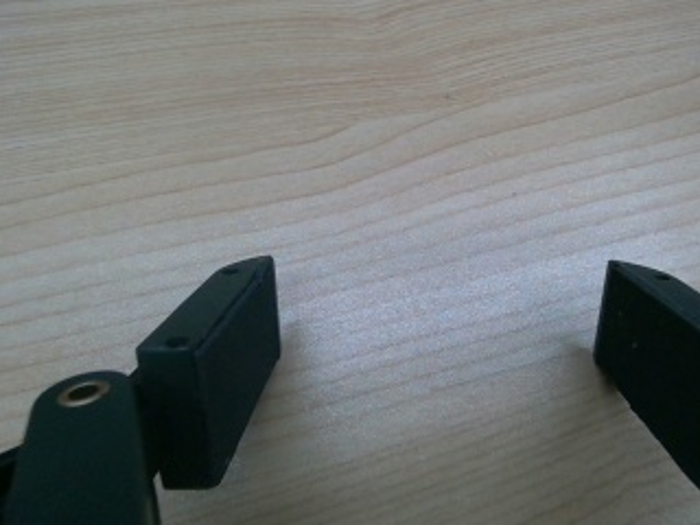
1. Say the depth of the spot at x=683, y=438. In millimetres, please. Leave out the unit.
68
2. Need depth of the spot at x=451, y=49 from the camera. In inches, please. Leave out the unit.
6.2
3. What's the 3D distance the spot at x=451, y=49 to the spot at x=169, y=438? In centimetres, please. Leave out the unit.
14.3
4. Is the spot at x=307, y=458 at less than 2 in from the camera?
No
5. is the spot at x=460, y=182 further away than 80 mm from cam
Yes
